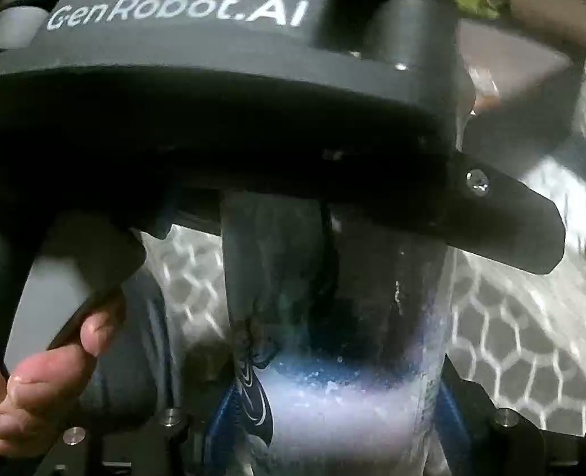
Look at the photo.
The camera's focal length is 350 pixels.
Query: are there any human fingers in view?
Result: yes, on the left side
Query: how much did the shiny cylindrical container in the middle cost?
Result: i can't tell its price from a photo.
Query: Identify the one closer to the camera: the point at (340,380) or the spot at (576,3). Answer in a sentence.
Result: Out of the point at (340,380) and the spot at (576,3), closest to the camera is the point at (340,380).
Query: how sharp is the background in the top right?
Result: pretty blurry
